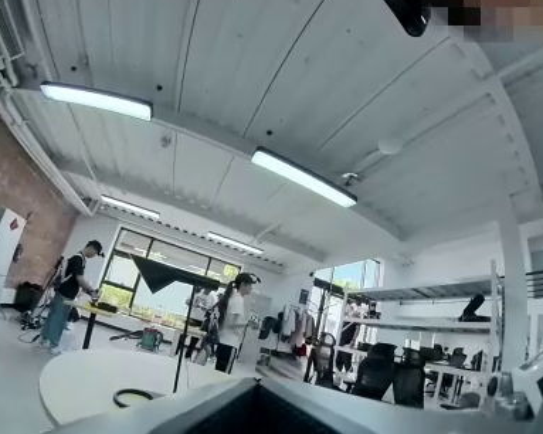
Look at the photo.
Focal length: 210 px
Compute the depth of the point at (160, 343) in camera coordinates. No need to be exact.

~339 cm

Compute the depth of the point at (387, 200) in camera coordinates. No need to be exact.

~243 cm

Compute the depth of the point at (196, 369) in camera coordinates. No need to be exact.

~88 cm

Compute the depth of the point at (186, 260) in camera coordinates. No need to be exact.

~452 cm

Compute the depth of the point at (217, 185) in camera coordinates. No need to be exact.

~289 cm

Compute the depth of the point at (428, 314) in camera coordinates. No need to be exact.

~508 cm

